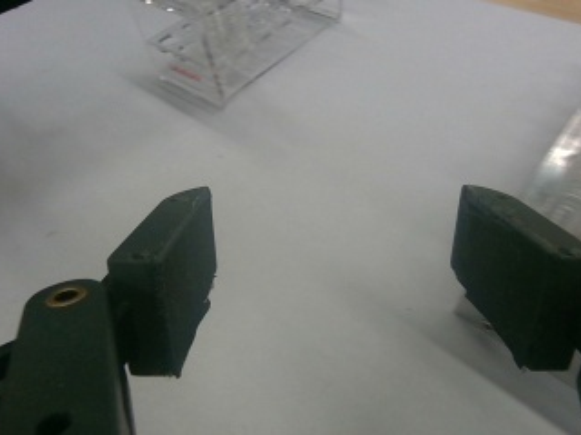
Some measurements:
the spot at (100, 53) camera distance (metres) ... 0.370
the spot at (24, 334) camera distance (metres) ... 0.062
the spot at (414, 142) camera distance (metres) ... 0.257
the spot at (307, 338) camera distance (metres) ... 0.187
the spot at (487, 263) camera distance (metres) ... 0.088
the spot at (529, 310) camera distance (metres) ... 0.075
